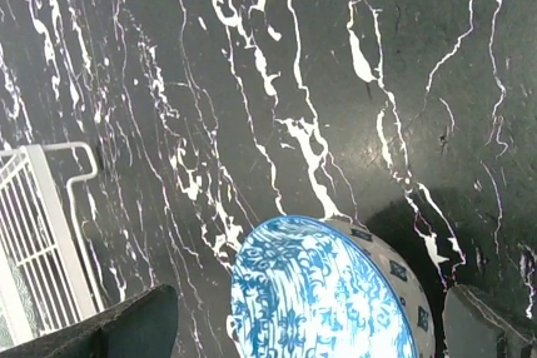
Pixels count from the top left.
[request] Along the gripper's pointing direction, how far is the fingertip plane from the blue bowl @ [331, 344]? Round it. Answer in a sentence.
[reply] Along the tool axis, the blue bowl sits beyond the tool tip by 5 centimeters.
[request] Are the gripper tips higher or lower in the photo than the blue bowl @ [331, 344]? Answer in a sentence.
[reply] The gripper tips are higher in the photo.
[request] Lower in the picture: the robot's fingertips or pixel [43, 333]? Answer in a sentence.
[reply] In the picture, pixel [43, 333] appears lower than the robot's fingertips.
